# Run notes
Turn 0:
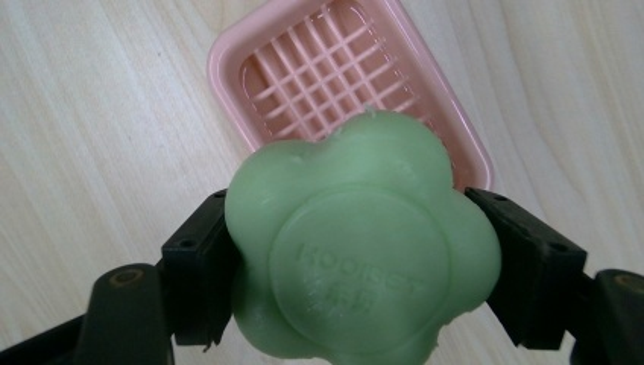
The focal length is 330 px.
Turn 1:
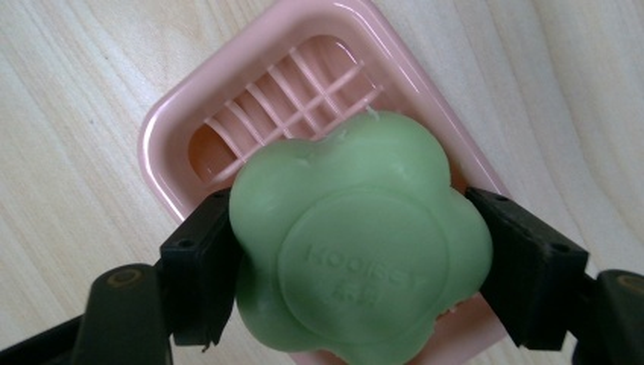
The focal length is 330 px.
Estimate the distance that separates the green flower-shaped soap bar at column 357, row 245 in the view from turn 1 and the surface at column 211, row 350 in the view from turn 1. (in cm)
11.2 centimeters
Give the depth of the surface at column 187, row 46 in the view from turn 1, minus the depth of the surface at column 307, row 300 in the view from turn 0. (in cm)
5.4 centimeters
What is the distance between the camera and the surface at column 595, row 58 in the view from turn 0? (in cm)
16.4 centimeters
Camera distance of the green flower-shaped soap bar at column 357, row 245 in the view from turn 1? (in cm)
6.6 centimeters
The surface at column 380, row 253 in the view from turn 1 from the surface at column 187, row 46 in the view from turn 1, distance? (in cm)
10.5 centimeters
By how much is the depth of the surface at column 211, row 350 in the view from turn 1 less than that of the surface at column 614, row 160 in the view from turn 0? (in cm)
2.8 centimeters
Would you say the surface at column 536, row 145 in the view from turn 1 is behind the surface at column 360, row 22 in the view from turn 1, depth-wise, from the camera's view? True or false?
true
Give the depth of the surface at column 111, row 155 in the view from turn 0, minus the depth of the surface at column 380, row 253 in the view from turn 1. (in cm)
10.5 centimeters
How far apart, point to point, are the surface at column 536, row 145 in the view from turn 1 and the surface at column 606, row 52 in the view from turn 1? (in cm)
3.9 centimeters
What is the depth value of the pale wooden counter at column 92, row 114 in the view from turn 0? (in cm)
16.9 centimeters
